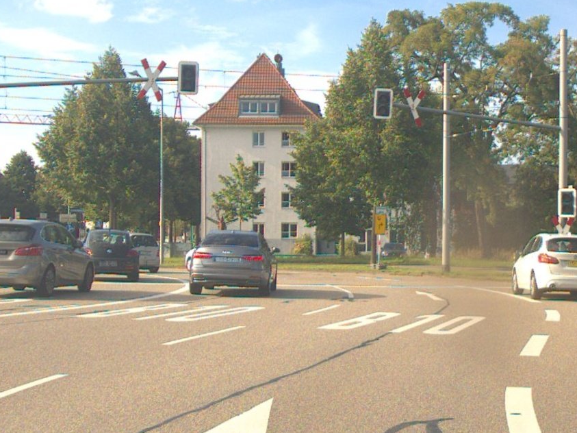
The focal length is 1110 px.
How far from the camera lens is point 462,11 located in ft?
190

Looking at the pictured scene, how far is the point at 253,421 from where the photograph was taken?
8.97m

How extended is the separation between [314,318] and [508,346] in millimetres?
4831

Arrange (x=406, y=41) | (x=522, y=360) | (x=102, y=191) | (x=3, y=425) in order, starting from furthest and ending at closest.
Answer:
(x=102, y=191) > (x=406, y=41) > (x=522, y=360) > (x=3, y=425)

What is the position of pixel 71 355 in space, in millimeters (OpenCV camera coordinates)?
(-2552, 1571, 13201)

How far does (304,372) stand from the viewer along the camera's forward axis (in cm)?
1201

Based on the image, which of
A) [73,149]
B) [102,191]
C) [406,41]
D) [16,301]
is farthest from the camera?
[102,191]

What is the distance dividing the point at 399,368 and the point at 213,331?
486cm

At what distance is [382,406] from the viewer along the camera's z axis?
9.69 m

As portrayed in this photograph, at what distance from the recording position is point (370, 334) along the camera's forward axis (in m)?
16.5

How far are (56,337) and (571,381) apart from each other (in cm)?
724

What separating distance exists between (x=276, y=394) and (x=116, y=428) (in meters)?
2.11

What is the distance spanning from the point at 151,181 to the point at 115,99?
561 centimetres

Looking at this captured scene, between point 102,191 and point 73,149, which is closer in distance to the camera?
point 73,149

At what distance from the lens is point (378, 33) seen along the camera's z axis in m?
54.0

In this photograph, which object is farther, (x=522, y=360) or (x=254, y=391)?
(x=522, y=360)

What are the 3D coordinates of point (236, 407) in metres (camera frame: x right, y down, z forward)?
(-0.45, 1.58, 9.63)

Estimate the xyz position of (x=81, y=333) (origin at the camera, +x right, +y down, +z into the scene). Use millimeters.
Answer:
(-2935, 1590, 15887)

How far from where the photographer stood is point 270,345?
47.7 ft

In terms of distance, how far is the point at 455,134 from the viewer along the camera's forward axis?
55801 mm

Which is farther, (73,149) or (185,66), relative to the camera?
(73,149)

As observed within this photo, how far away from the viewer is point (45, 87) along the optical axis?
34.6 metres

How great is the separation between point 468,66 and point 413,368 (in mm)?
46011
